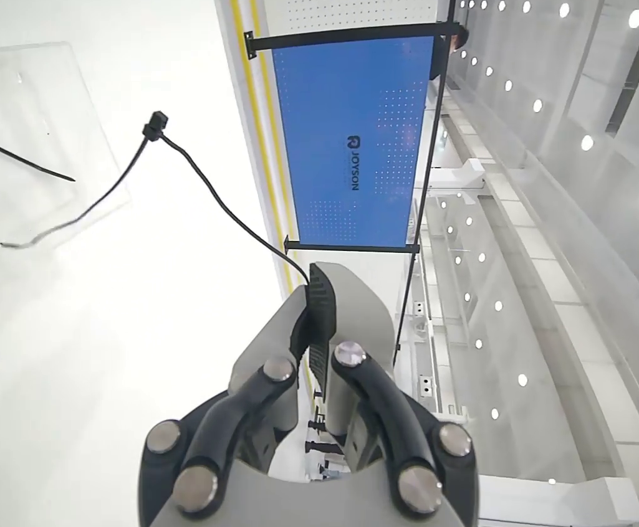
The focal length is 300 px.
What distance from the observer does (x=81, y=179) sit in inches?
8.24

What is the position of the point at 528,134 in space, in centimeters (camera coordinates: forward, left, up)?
(463.7, -324.7, 197.2)

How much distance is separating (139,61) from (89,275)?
0.19 meters

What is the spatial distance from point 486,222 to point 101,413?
6112 millimetres

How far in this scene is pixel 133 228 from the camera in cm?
26.0

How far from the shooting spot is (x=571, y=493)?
305.6 centimetres

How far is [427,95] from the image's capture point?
6.120ft

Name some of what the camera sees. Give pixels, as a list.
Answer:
- zip tie [206, 180]
- clear plate [25, 85]

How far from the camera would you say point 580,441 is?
150.26 inches

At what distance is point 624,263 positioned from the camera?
3385mm

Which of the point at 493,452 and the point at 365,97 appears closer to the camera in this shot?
the point at 365,97

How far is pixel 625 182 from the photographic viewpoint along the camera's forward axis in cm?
330.6

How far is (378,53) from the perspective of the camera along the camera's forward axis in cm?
168.1

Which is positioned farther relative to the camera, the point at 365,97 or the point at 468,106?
the point at 468,106

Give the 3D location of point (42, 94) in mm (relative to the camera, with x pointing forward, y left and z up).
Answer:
(179, 175, 106)

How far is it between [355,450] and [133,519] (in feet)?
1.05

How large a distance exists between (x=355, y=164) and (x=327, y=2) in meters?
0.94

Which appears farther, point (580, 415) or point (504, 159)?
point (504, 159)
